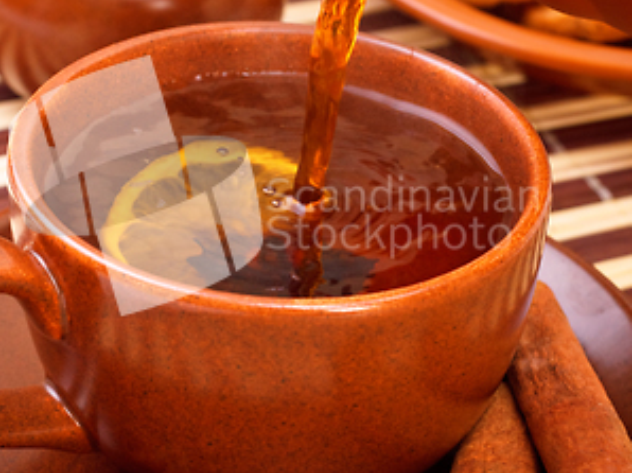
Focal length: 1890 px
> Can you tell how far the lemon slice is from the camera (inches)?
approx. 13.5 inches
